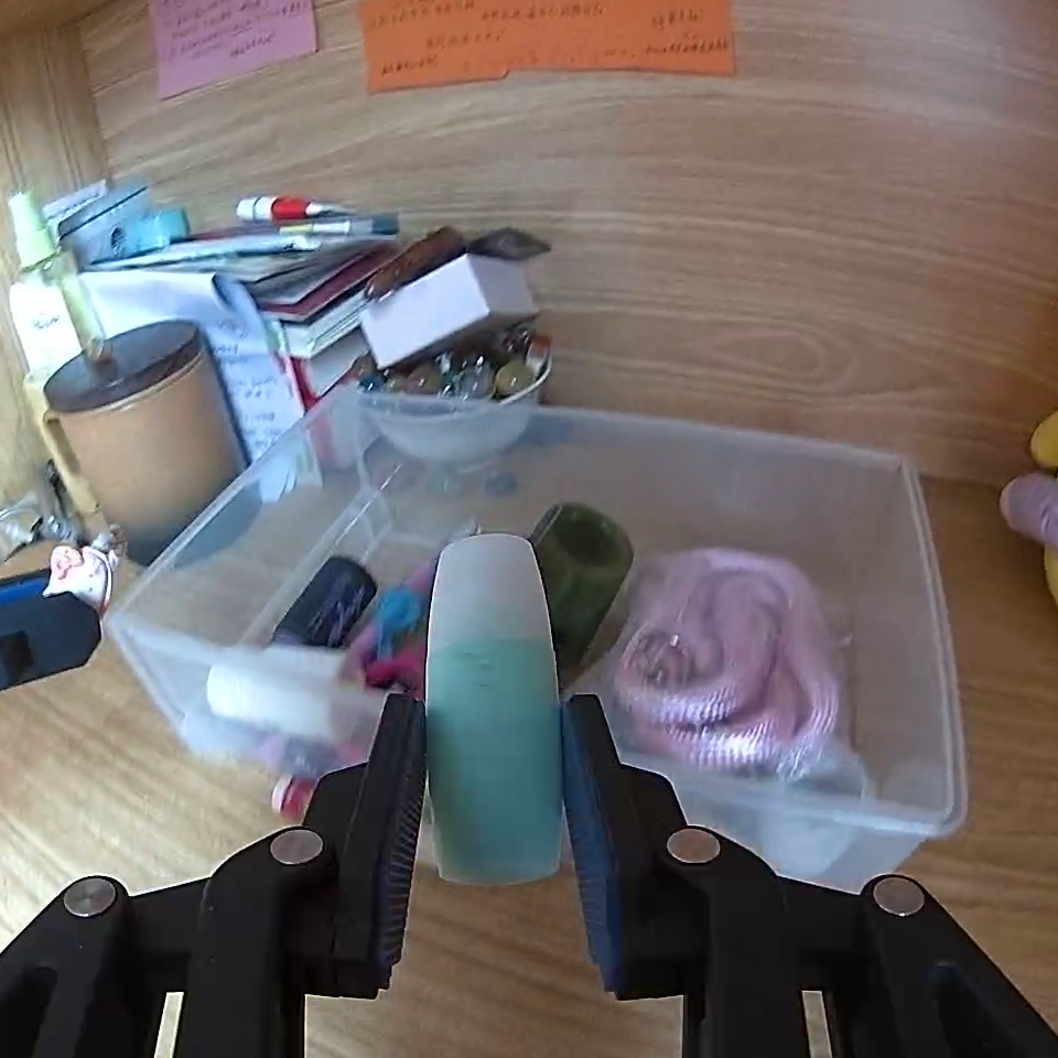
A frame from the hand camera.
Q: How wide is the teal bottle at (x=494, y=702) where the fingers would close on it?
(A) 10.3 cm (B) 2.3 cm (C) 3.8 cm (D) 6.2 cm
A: (B) 2.3 cm
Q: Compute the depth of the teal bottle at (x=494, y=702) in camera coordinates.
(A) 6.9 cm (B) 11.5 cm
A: (B) 11.5 cm
